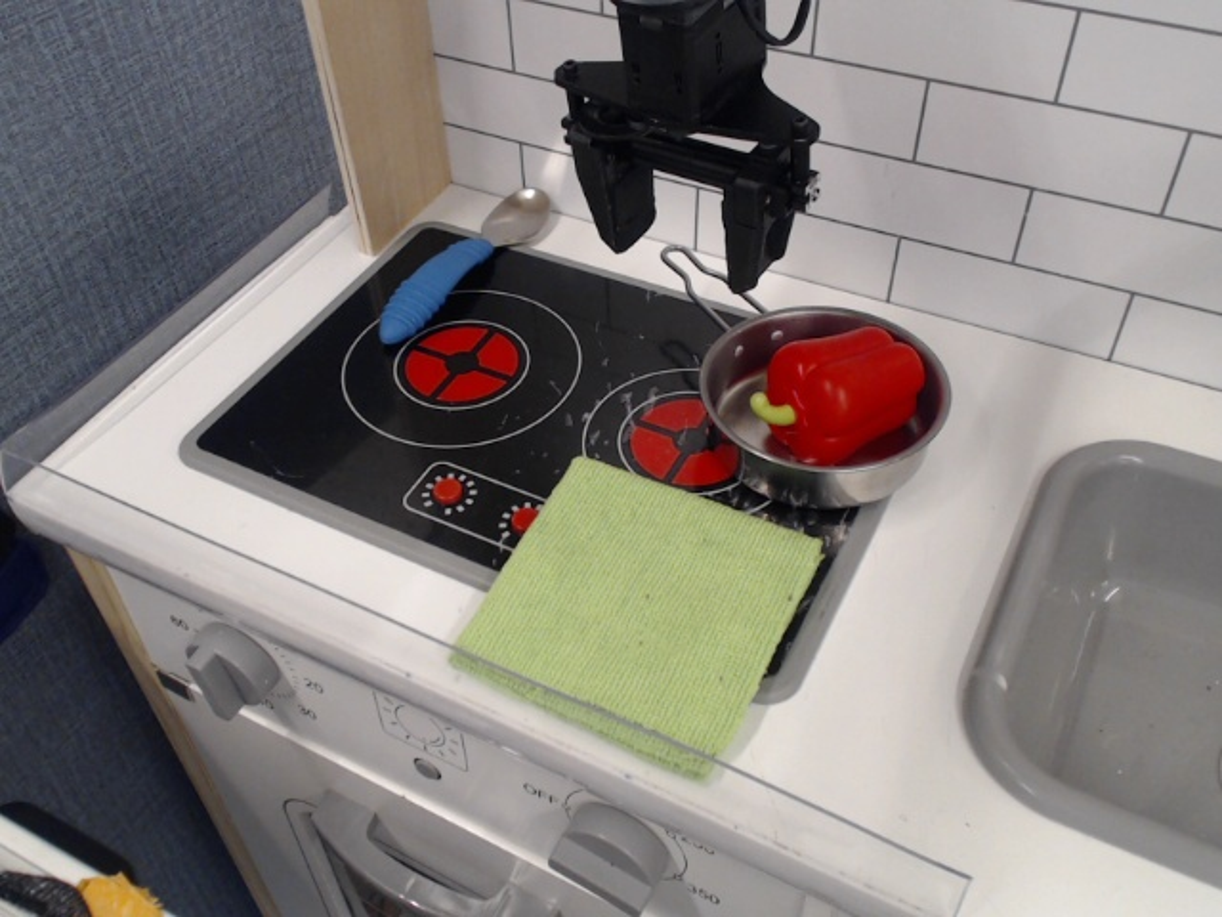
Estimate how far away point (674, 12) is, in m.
0.35
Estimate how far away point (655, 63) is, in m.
0.37
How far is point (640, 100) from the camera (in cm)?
38.6
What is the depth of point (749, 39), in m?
0.39
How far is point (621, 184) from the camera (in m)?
0.43
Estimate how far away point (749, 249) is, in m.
0.40
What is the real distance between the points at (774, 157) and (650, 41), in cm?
5.5
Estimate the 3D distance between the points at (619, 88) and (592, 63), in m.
0.02
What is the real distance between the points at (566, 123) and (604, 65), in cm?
2.6
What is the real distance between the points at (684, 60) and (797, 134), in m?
0.04
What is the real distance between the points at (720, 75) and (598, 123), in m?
0.05
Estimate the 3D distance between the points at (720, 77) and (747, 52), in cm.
1.7
